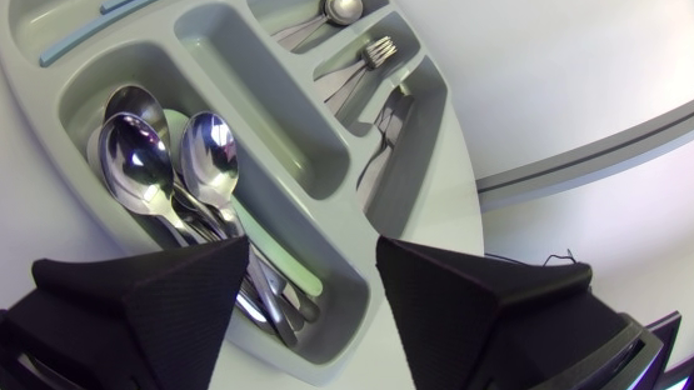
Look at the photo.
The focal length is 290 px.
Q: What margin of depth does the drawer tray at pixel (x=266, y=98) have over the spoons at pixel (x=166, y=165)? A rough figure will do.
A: 6 centimeters.
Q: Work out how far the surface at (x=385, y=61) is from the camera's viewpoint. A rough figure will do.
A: 31 centimeters.
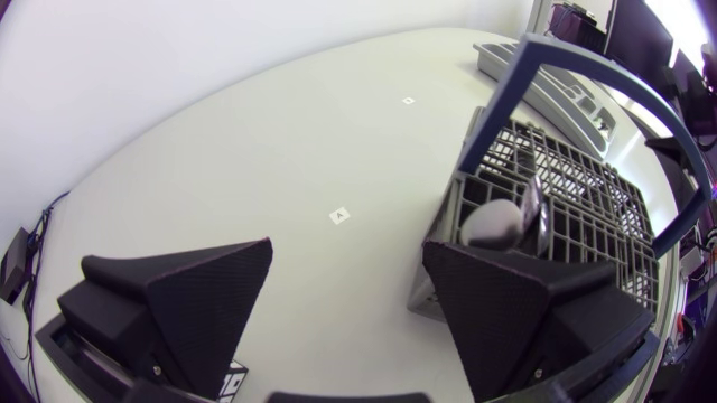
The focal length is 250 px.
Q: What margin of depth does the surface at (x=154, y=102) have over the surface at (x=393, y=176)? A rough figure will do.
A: 8 centimeters.
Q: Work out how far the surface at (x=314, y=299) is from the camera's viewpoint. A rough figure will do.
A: 21 centimeters.
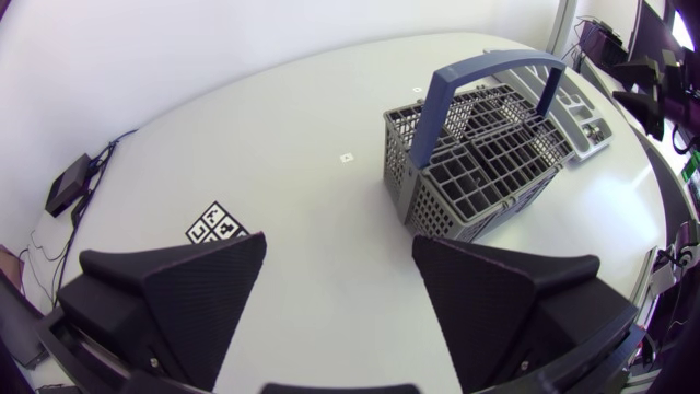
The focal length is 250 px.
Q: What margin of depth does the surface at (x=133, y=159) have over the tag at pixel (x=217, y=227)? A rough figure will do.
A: 19 centimeters.
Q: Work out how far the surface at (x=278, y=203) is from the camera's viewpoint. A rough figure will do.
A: 34 centimeters.
